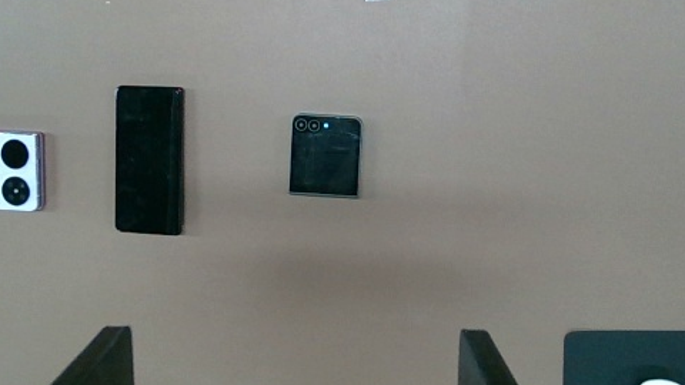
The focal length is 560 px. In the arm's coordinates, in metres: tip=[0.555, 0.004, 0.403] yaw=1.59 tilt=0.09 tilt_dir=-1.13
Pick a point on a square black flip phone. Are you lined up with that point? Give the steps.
Square black flip phone: pixel (326, 140)
Going straight down, the gripper lands at: (357, 143)
Error right in the picture ≈ -0.032 m
Error up in the picture ≈ 0.003 m
Picture right, in the arm's axes = (cos(yaw), sin(yaw)) = (cos(1.59), sin(1.59)) = (-0.019, 1.000)
Picture up, in the arm's axes = (-sin(yaw), cos(yaw)) = (-1.000, -0.019)
Move = error right × picture right + error up × picture up = -0.032 × (-0.019, 1.000) + 0.003 × (-1.000, -0.019) = (-0.002, -0.032) m
Goal = tip + move = (0.555, 0.004) + (-0.002, -0.032) = (0.553, -0.028) m
Length of the move = √((-0.002)² + (-0.032)²) = 0.032 m
Lined up (within 0.02 m)? 0.032 ≥ 0.02, so no
